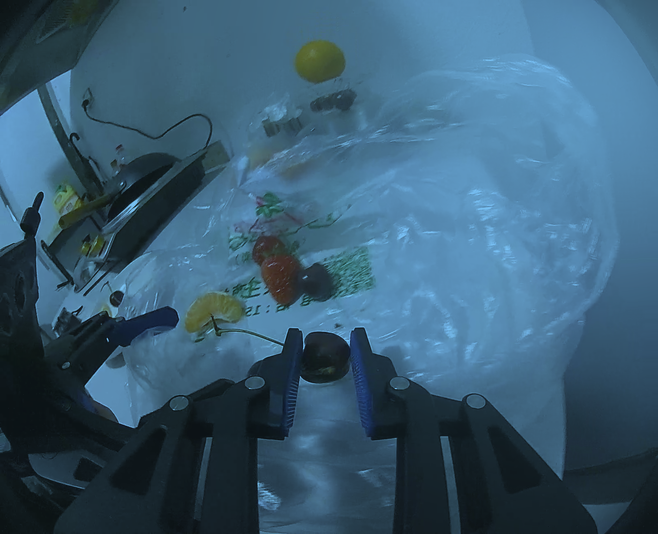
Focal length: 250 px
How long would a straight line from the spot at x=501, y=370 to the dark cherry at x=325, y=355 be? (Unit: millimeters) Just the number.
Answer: 104
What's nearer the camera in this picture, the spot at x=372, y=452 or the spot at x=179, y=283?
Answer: spot at x=372, y=452
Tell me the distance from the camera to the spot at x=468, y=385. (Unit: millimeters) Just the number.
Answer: 115
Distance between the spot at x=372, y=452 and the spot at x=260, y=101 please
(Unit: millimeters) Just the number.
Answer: 722
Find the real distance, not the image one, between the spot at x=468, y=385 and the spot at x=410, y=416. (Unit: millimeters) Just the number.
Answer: 80
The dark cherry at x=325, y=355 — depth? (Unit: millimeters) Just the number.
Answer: 118
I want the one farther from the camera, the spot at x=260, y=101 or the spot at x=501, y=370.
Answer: spot at x=260, y=101
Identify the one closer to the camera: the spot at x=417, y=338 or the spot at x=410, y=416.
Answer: spot at x=410, y=416
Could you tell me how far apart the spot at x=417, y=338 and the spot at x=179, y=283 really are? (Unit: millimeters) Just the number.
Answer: 217
